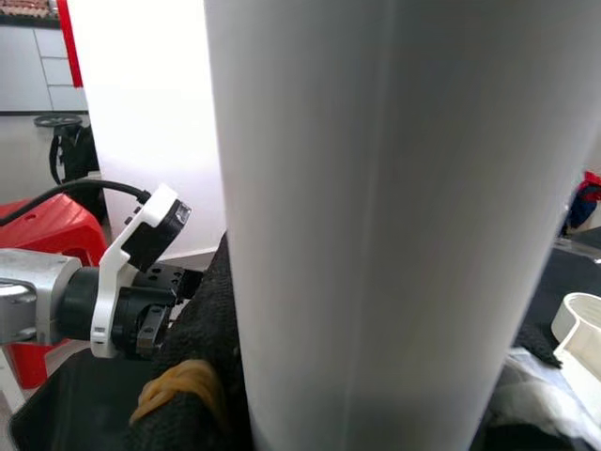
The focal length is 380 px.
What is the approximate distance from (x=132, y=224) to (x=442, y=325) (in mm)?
212

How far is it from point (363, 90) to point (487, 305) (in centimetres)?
3.7

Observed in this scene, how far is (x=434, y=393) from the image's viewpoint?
6.3cm

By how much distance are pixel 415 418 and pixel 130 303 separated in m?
0.215

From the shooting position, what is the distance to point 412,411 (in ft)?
0.210

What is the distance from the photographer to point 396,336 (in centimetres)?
5.8

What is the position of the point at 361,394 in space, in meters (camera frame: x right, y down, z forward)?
(0.010, 0.029, 0.062)

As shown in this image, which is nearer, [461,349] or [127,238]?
[461,349]

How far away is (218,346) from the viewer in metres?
0.067

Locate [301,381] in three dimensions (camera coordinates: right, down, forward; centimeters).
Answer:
(0.0, 2.7, 6.4)

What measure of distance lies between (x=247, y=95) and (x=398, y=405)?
0.055 metres

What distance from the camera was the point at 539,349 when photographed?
0.230 ft

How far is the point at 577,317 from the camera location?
14.21 inches

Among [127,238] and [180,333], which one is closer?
[180,333]

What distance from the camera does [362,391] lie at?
0.204ft

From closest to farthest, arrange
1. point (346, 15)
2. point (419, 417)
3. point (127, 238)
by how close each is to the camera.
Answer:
point (346, 15), point (419, 417), point (127, 238)

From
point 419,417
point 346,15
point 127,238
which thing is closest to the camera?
point 346,15

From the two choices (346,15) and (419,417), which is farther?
(419,417)

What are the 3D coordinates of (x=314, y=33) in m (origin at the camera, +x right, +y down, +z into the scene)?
(0.001, -0.023, 0.046)

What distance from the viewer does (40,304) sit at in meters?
0.230

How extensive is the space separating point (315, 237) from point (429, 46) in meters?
0.028

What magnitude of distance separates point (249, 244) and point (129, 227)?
19.4cm

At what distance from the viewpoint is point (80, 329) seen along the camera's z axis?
0.785 ft
